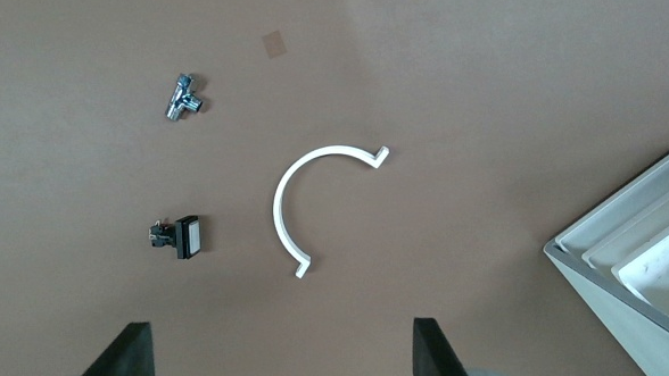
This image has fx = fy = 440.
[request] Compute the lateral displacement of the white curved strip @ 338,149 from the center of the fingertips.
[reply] My estimate is 4.1 centimeters to the right.
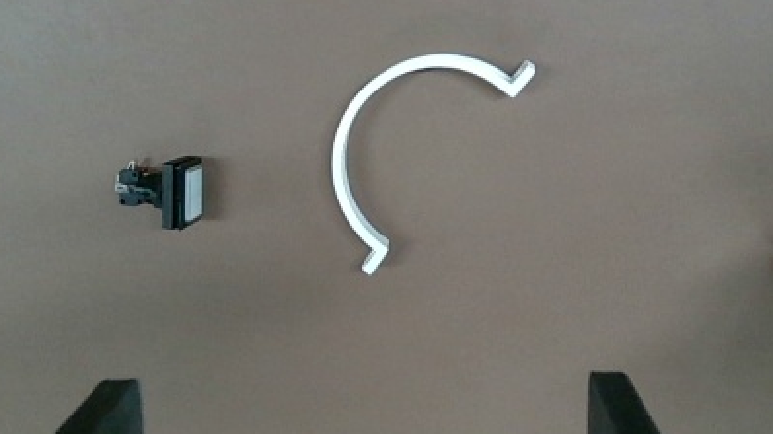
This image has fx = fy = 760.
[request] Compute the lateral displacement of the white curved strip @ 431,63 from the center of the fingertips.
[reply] My estimate is 2.0 centimeters to the right.
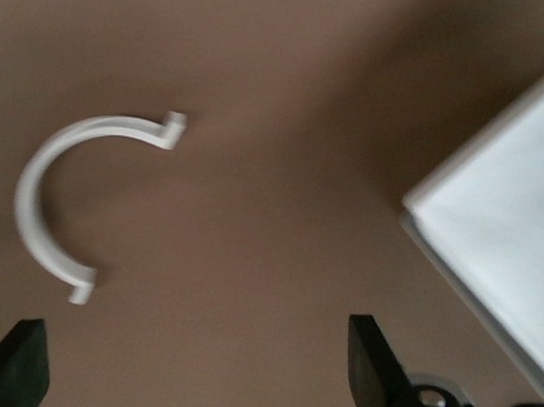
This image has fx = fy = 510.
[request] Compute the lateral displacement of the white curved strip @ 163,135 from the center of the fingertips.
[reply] My estimate is 4.7 centimeters to the left.
